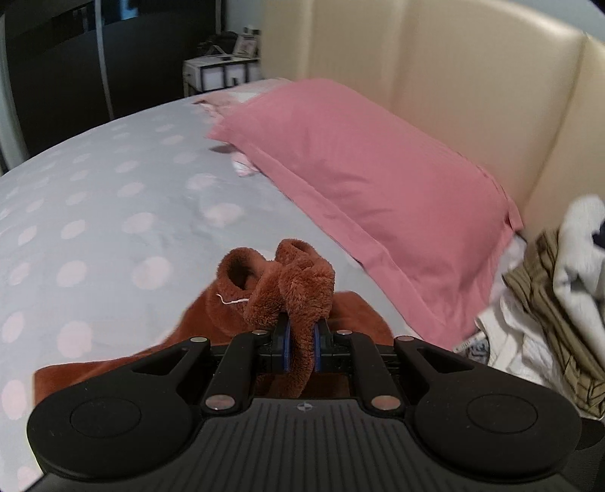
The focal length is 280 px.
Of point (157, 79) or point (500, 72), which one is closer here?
point (500, 72)

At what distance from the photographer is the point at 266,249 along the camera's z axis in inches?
17.41

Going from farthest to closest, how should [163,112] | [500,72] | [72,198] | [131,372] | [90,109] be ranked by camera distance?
[90,109] → [163,112] → [72,198] → [500,72] → [131,372]

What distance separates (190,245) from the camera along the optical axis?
1.440 feet

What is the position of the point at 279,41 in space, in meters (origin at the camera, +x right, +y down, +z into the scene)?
(-0.111, -0.951, 1.002)

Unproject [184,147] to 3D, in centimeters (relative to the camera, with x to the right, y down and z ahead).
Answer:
(-33.4, -29.3, 69.8)

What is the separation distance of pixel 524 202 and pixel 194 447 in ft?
2.349

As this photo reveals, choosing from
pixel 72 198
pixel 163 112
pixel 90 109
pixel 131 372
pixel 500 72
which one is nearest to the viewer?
pixel 131 372

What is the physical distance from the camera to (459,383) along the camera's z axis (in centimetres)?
6.2

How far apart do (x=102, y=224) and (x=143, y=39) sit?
178.3cm

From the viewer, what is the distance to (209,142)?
0.723m

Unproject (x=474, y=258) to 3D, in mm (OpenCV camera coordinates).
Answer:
(263, 8, 381)

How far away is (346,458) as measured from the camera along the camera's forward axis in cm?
4.4

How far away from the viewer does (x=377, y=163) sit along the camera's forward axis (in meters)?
0.467

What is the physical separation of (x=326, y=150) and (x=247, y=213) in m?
0.190

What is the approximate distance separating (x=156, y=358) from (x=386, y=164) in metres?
0.468

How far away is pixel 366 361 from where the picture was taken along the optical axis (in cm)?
8.4

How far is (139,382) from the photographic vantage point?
0.202 ft

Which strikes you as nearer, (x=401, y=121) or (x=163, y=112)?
(x=401, y=121)

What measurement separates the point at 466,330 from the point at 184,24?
2282mm

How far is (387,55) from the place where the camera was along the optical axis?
64.3 centimetres

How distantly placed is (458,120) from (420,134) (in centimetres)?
17.5

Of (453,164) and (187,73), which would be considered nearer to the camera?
(453,164)
